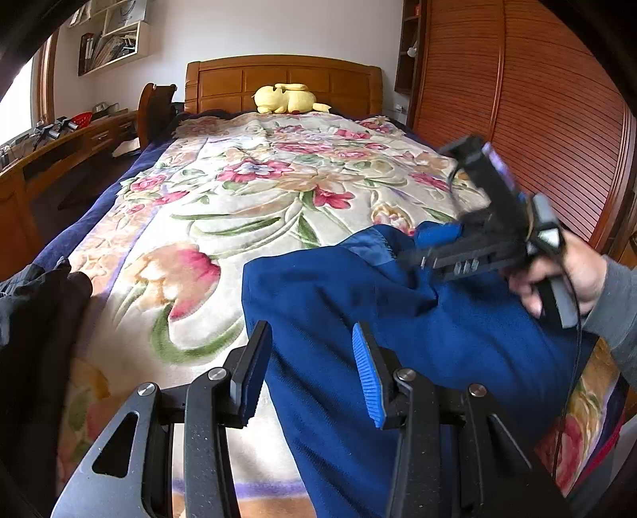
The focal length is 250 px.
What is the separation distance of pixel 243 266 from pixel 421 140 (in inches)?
51.98

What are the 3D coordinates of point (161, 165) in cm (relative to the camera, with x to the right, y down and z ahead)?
(-49.8, -33.6, 63.3)

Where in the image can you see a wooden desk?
[60, 152]

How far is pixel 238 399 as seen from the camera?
6.8 cm

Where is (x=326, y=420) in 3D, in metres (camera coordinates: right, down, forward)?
(0.008, 0.103, 0.145)

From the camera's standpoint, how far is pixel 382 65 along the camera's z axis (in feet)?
4.36

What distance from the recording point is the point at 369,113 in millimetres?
1480

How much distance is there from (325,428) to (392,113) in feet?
6.72

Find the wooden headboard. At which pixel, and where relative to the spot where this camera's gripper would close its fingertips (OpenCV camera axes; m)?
(279, 80), offset (-0.230, -1.248, 1.096)

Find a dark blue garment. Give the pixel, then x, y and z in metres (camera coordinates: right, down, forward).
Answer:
(397, 319), at (0.080, 0.049, 0.223)

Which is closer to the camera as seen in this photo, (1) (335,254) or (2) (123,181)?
(1) (335,254)

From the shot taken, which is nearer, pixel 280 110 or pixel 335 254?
pixel 335 254

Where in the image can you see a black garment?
(36, 319)

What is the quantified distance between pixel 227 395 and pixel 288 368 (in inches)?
4.50

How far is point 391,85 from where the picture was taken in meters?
1.44

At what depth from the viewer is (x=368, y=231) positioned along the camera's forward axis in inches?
12.67

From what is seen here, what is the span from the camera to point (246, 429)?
156 millimetres

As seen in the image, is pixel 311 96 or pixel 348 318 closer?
pixel 348 318

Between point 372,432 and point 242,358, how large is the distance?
0.11m

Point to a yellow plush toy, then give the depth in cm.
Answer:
[287,100], 114.8 cm

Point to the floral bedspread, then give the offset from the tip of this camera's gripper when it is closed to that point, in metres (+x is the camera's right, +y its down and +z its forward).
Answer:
(239, 207), offset (-0.137, -0.145, 0.292)

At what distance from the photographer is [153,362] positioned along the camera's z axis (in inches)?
7.34

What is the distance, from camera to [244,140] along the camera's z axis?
842mm
